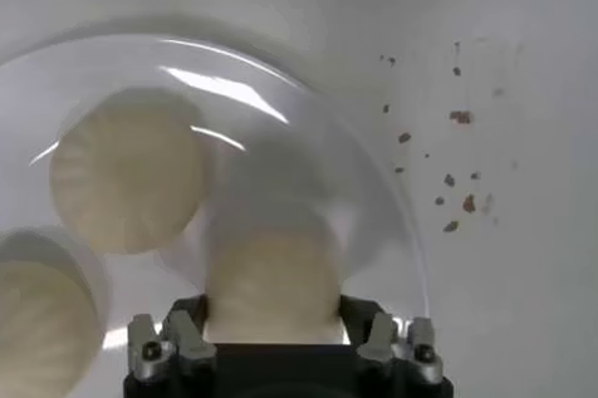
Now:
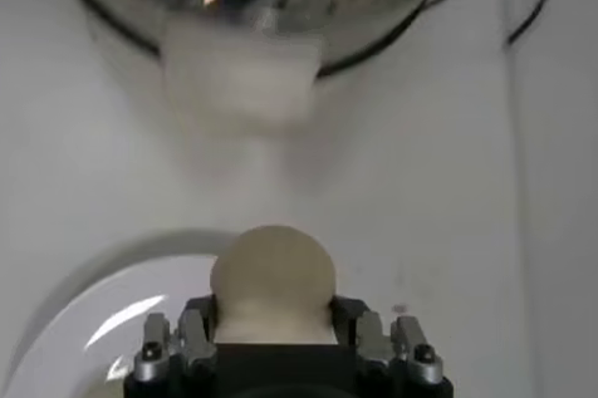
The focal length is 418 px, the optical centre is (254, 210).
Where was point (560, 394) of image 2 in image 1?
out of view
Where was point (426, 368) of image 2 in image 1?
on the gripper
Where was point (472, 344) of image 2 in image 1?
[579, 160]
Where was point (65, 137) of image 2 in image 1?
out of view
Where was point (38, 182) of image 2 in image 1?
out of view
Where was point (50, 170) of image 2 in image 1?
out of view
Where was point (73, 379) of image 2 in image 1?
out of view
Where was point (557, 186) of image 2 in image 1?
out of view
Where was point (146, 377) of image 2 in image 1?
on the gripper
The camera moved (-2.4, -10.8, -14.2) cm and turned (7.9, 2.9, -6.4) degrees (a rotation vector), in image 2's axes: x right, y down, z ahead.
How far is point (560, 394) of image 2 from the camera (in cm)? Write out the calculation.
Match in image 1: out of view, so can't triangulate
Depth ≈ 40.7 cm
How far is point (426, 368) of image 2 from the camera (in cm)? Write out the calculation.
Match in image 1: it moves with the camera, so can't triangulate
Depth ≈ 14.7 cm
